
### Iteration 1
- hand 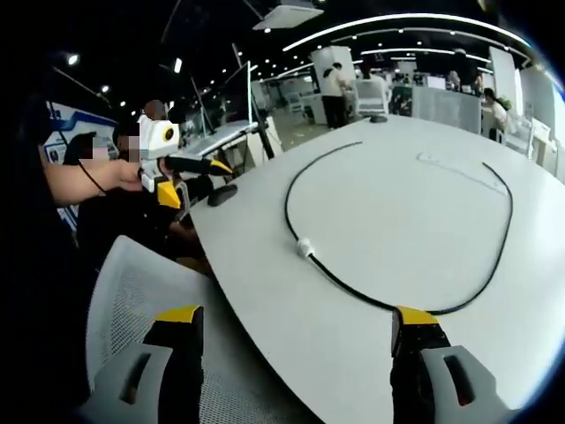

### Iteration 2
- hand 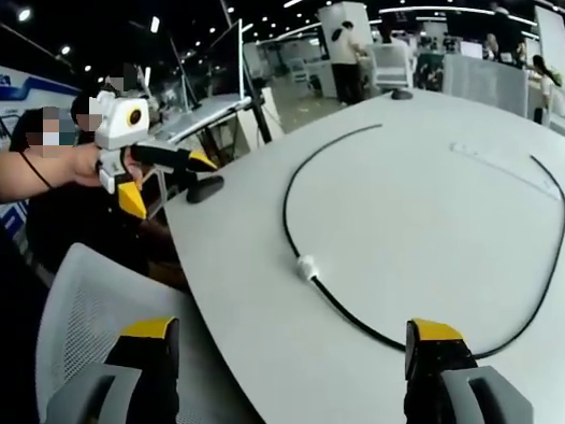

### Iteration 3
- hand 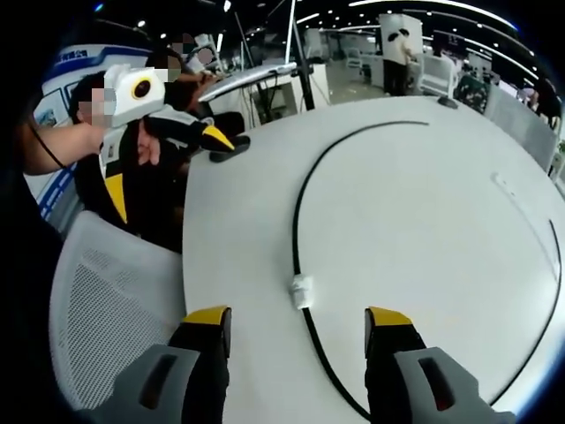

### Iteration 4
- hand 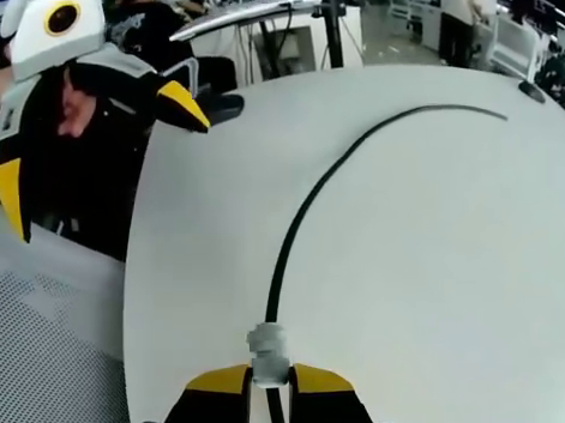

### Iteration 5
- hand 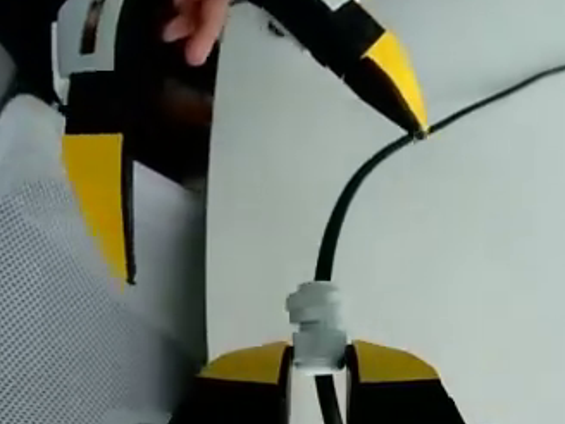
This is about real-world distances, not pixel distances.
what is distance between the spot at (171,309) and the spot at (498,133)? 32.5 centimeters.
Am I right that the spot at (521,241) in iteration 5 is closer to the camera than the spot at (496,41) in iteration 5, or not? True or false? True.
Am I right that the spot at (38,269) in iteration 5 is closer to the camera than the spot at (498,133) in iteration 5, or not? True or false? True.
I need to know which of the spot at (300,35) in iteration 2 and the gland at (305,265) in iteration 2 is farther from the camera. The spot at (300,35) in iteration 2.
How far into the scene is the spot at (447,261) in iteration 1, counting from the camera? 19.7 centimeters.
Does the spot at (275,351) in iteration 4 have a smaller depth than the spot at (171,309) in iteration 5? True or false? True.
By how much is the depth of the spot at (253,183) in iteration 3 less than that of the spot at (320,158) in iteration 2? 20.3 centimeters.
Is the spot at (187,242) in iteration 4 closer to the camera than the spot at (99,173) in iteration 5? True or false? False.
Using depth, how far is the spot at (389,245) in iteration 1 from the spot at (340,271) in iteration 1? 8.8 centimeters.
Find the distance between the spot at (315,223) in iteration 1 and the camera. 34.1 centimeters.
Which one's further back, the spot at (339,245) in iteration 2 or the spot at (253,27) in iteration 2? The spot at (253,27) in iteration 2.
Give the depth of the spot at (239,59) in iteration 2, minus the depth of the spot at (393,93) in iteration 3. -193.6 centimeters.
